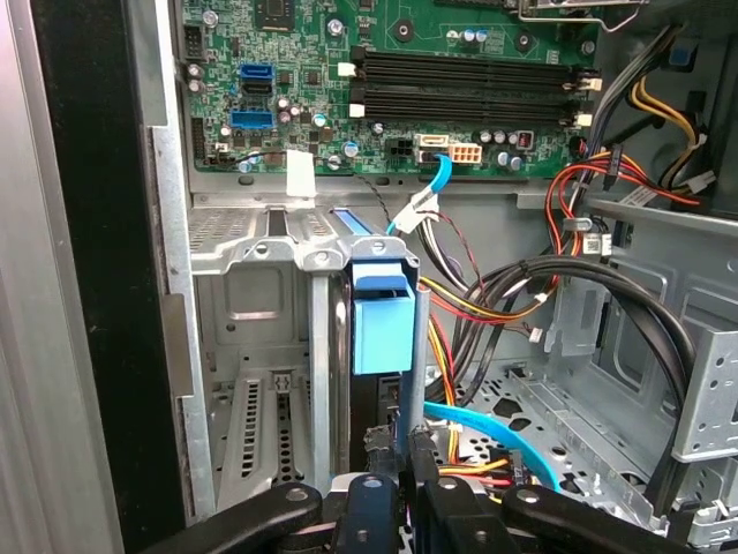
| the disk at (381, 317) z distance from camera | 15.4 cm |
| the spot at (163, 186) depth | 11.9 cm |
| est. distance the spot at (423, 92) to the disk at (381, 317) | 16.8 cm |
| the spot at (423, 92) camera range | 26.6 cm |
